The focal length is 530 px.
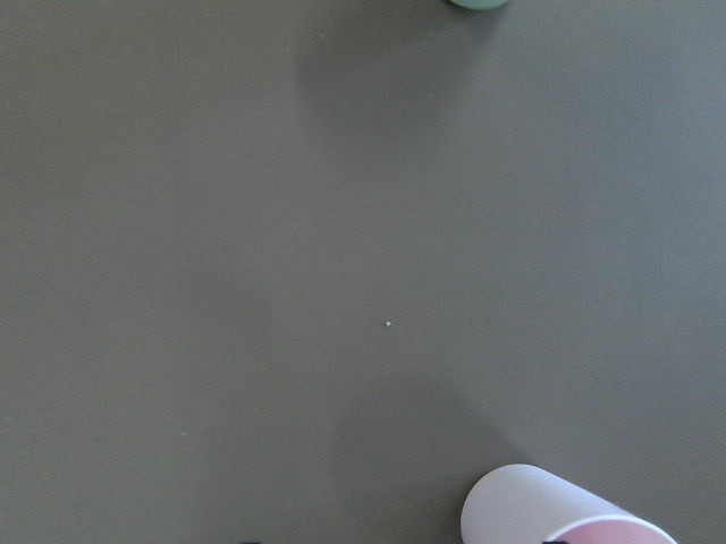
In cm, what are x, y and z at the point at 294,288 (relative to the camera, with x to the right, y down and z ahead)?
(-3.3, 0.6, 25.2)

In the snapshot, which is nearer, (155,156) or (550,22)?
(155,156)

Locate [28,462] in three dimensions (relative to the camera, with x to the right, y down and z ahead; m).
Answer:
(-0.151, 0.085, 0.238)

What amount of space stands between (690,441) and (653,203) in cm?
12.8

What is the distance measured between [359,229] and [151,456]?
0.144 metres

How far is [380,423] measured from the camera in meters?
0.258

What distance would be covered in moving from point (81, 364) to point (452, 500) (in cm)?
18.8

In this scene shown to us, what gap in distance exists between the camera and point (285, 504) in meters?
0.252

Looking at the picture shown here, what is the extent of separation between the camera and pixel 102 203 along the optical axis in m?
0.241

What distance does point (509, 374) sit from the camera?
0.874 feet

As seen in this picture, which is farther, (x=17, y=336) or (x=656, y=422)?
(x=656, y=422)

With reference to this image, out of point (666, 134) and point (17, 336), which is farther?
point (666, 134)

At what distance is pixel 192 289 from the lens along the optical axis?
0.809ft

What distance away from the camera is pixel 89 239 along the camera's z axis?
241 mm

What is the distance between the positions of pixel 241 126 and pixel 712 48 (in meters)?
0.252

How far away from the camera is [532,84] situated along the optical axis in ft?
0.877

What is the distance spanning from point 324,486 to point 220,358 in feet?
0.262

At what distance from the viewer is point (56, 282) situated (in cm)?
23.9

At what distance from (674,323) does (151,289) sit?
26.5cm

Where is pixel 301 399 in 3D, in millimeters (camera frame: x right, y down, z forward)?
(-30, 60, 253)

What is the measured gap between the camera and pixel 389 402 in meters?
0.259
